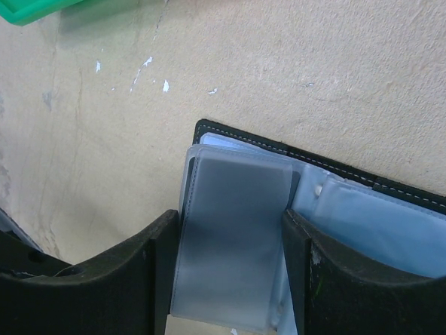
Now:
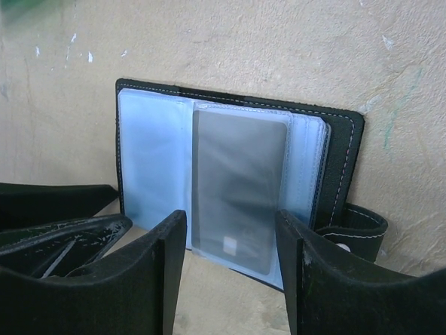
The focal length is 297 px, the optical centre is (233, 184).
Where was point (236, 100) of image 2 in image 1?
[363, 178]
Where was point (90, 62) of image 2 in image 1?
[165, 91]
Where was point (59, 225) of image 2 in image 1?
hidden
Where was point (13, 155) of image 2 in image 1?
[46, 167]
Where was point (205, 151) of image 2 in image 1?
hidden
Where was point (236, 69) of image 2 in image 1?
[370, 141]
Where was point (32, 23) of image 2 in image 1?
[96, 36]
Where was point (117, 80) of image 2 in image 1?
[200, 120]
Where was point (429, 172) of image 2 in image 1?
out of view
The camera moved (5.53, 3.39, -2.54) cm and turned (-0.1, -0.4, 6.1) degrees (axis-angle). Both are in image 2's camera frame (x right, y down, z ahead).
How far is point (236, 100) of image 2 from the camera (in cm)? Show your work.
Same point in image 1: (363, 178)
Lens distortion: small
Without the rotation = (363, 178) rotated by (0.1, 0.4, -6.1) degrees = (364, 164)
Parallax in x = 364 − 236 = 128 px
Pixels from centre = 364 − 233 = 131 px
Depth = (focal length × move right − pixels from centre × move ahead) ÷ parallax = (297 × 5.53 − 131 × (-2.54)) ÷ 128 = (1642.41 − (-332.74)) ÷ 128 = 1975.15 ÷ 128 = 15.4 cm
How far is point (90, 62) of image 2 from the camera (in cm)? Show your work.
Same point in image 1: (165, 91)
Lens distortion: small
Without the rotation = (165, 91) rotated by (0.1, 0.4, -6.1) degrees = (158, 98)
Parallax in x = 158 − 90 = 68 px
Pixels from centre = 158 − 233 = -75 px
Depth = (focal length × move right − pixels from centre × move ahead) ÷ parallax = (297 × 5.53 − (-75) × (-2.54)) ÷ 68 = (1642.41 − 190.5) ÷ 68 = 1451.91 ÷ 68 = 21.4 cm
